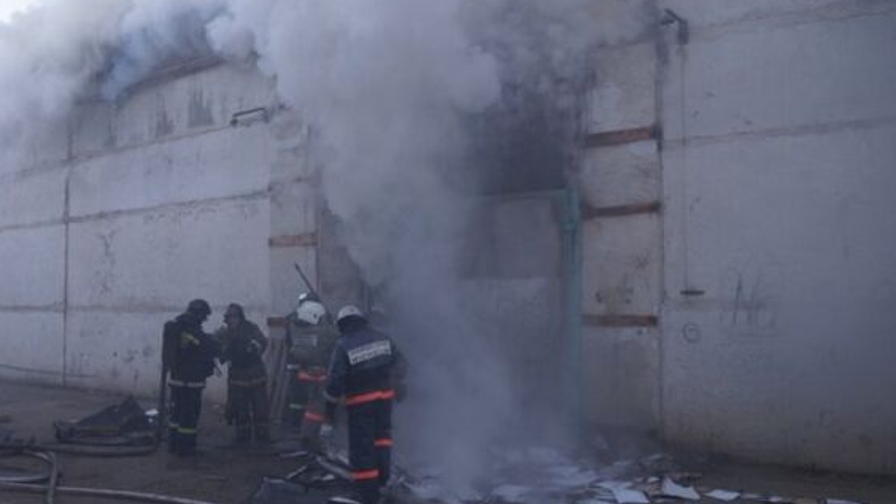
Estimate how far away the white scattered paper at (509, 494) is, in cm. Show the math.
Edges: (491, 492), (528, 495)
Real span ~ 27.9 cm
Span in the image = sqrt((528 - 491)**2 + (495 - 492)**2) = 37 px
Focal length ~ 800 px
Depth = focal length * real span / span in the image = 800 * 27.9 / 37 = 603.2 cm
